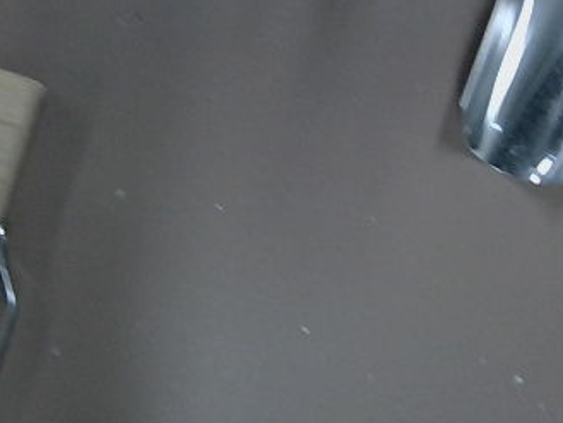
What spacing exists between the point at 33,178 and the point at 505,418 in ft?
0.787

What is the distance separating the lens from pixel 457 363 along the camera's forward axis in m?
0.368

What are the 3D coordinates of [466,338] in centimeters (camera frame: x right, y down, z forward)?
(8.6, 5.9, 36.7)

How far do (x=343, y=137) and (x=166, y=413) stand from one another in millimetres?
146

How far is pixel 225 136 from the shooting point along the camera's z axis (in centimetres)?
35.3

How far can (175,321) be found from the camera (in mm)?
358

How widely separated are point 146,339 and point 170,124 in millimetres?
96

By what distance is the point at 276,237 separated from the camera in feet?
1.175

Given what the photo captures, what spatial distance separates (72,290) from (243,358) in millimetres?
81

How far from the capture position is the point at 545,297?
1.207 feet

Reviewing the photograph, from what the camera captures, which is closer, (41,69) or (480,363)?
(41,69)

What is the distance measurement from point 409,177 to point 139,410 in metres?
0.159

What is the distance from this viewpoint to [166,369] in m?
0.360

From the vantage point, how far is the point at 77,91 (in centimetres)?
34.8

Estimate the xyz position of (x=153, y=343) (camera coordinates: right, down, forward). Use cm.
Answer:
(-5.6, 5.8, 35.8)

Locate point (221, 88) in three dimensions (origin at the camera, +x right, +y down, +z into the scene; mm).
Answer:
(-27, -55, 352)

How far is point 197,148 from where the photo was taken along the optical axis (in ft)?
1.158

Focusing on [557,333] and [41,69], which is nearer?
[41,69]

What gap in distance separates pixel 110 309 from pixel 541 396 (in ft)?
0.663

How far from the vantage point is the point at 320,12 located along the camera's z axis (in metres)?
0.352
